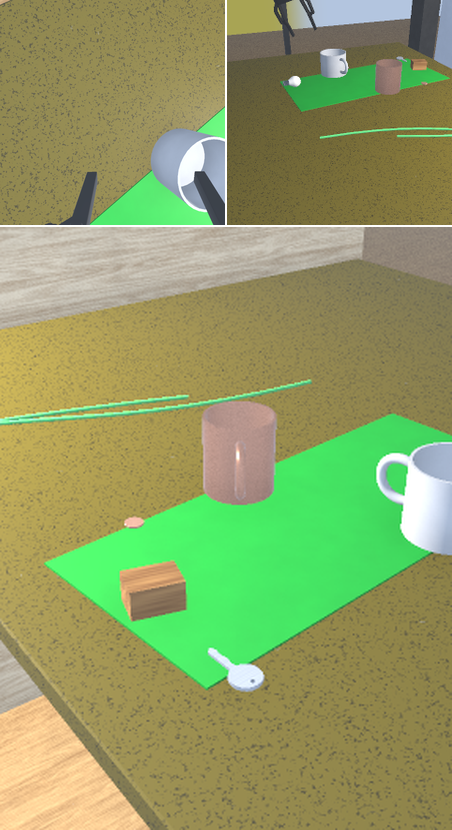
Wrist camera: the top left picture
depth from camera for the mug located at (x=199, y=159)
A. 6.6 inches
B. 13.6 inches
B
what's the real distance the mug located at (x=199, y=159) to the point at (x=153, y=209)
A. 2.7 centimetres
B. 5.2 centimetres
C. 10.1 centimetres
C
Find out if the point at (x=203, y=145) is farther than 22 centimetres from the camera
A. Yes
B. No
A
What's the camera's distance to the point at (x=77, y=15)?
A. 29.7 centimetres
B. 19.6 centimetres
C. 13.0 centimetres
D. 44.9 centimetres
A
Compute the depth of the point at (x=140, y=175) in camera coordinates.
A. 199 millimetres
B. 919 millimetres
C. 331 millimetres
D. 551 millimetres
C
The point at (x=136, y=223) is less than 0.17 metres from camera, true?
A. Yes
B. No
B
